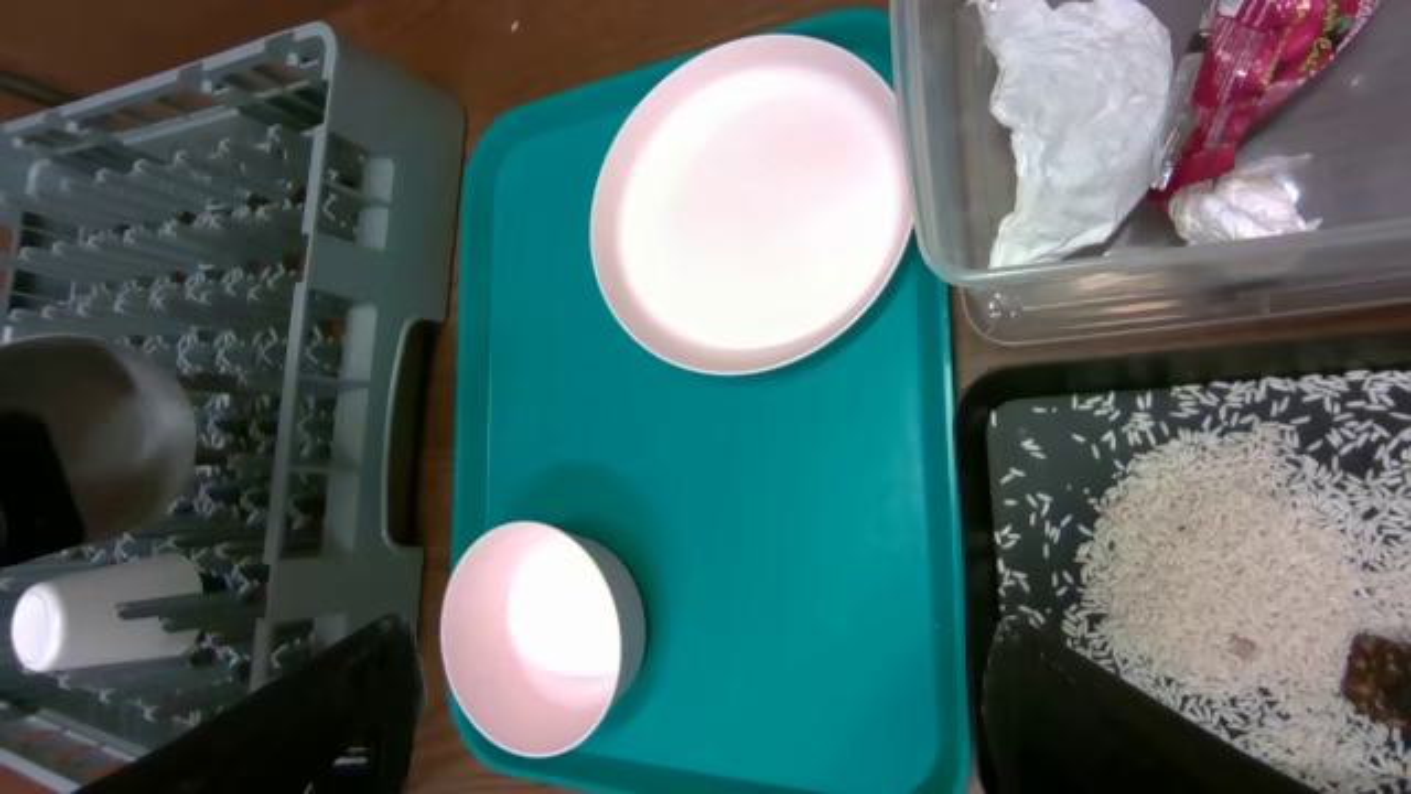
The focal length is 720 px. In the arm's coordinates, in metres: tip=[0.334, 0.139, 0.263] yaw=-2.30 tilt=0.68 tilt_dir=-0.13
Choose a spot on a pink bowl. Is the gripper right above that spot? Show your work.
Pink bowl: pixel (541, 607)
Where the gripper would land: (939, 533)
Gap right in the picture ≈ -0.225 m
Gap up in the picture ≈ -0.052 m
Picture right, in the arm's axes = (cos(yaw), sin(yaw)) = (cos(-2.30), sin(-2.30)) = (-0.666, -0.746)
Picture up, in the arm's axes = (-sin(yaw), cos(yaw)) = (0.746, -0.666)
Move = gap right · picture right + gap up · picture up = -0.225 · (-0.666, -0.746) + (-0.052) · (0.746, -0.666) = (0.111, 0.202) m
Target = tip + move = (0.334, 0.139) + (0.111, 0.202) = (0.445, 0.341) m
Length of the move = √(0.111² + 0.202²) = 0.230 m
Lined up (within 0.02 m)? 0.230 ≥ 0.02, so no
